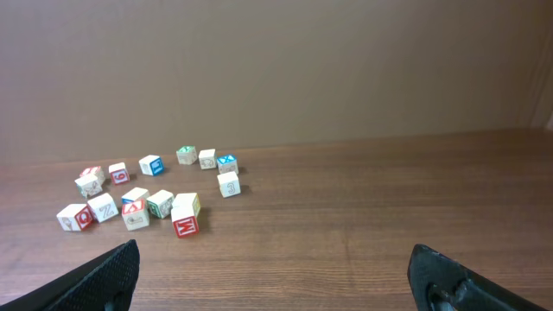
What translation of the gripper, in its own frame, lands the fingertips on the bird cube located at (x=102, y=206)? The TCP reaches the bird cube located at (x=102, y=206) after a tool-frame translation of 26.7 cm left, 17.9 cm down and 28.4 cm forward.
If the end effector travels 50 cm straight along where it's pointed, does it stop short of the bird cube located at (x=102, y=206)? No.
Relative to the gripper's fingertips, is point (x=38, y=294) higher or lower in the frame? Point (x=38, y=294) is lower in the frame.
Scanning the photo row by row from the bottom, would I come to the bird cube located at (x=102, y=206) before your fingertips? No.
